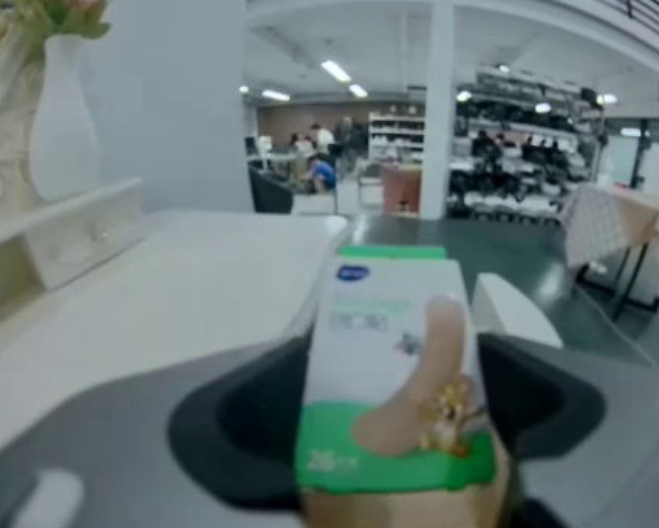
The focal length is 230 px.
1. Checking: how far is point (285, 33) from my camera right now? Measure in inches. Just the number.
93.3
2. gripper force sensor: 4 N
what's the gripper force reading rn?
4 N
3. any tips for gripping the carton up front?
Grip it gently by its sides so the cardboard doesn't get crushed.
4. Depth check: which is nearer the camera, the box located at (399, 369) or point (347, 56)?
box located at (399, 369)
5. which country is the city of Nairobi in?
Kenya
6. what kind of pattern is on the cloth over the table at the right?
Checked, like a grid
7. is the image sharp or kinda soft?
It's soft and a bit blurry, including the small print on the packaging.
